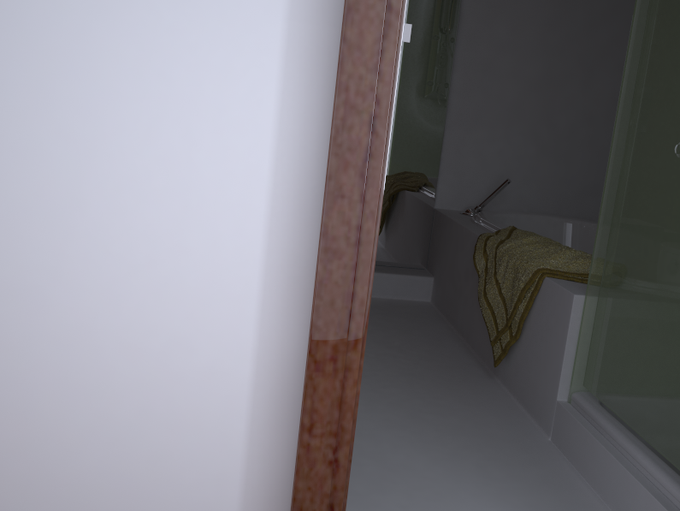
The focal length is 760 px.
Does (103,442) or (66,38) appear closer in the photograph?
(66,38)

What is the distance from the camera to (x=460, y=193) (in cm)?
390

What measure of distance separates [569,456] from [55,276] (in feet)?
5.10

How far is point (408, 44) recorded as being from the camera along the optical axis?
370 cm

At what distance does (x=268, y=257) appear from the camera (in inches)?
45.8

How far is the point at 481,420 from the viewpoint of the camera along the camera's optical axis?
92.8 inches

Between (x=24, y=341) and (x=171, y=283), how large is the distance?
232 mm

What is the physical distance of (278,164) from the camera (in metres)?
1.14

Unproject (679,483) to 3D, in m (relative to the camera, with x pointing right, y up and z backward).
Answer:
(0.76, -0.51, -1.69)

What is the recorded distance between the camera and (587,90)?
386cm

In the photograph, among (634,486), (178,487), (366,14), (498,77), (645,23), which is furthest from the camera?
(498,77)

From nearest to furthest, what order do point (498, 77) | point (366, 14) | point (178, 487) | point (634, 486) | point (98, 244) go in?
point (366, 14)
point (98, 244)
point (178, 487)
point (634, 486)
point (498, 77)

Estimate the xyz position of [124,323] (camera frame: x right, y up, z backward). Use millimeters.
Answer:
(-325, -102, -1160)

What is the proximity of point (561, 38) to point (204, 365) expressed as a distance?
3.19 m

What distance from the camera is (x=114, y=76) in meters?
1.09

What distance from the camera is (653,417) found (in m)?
1.82

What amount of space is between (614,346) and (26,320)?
59.6 inches

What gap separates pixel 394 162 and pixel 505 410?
5.52ft

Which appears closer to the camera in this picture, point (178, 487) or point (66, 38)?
point (66, 38)

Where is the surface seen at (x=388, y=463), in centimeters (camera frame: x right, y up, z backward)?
(13, -55, -200)

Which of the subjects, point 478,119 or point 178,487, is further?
point 478,119

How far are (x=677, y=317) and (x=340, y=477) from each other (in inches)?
39.0

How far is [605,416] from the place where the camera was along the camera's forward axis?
6.70 feet
